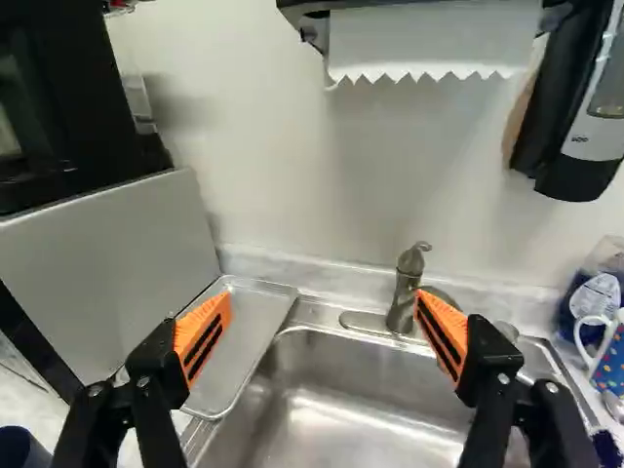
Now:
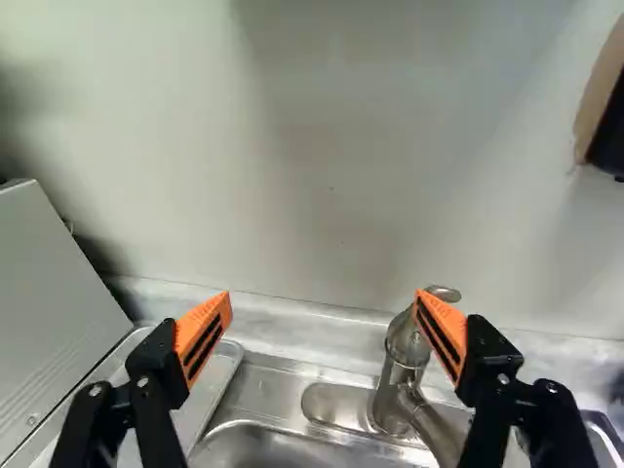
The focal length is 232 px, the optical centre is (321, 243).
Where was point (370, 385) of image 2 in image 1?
[384, 313]
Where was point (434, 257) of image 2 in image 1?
[427, 225]
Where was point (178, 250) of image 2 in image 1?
[261, 220]
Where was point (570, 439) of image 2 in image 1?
on the gripper
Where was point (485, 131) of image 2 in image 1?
[453, 150]
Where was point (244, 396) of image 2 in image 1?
[300, 315]
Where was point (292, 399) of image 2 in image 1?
[333, 317]
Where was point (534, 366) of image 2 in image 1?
[494, 301]
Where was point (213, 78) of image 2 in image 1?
[309, 118]
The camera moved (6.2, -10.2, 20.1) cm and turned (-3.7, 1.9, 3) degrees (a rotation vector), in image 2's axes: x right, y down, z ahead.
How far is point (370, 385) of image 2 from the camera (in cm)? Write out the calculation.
In image 1: (384, 313)
Lens distortion: small
Without the rotation = (384, 313) rotated by (3.7, -1.9, -3) degrees = (378, 293)
Parallax in y = 293 - 385 = -92 px
Pixels from centre = 293 - 243 = 50 px
Depth = (focal length · move down - pixels from centre · move ahead) / parallax = (232 · (-10.2) - 50 · 20.1) / (-92) = (-2366.4 - 1005) / (-92) = -3371.4 / (-92) = 36.6 cm
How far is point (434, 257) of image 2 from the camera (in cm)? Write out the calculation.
In image 1: (427, 225)
Lens distortion: small
Without the rotation = (427, 225) rotated by (3.7, -1.9, -3) degrees = (417, 205)
Parallax in y = 205 - 257 = -52 px
Pixels from centre = 205 - 243 = -38 px
Depth = (focal length · move down - pixels from centre · move ahead) / parallax = (232 · (-10.2) - (-38) · 20.1) / (-52) = (-2366.4 - (-763.8)) / (-52) = -1602.6 / (-52) = 30.8 cm
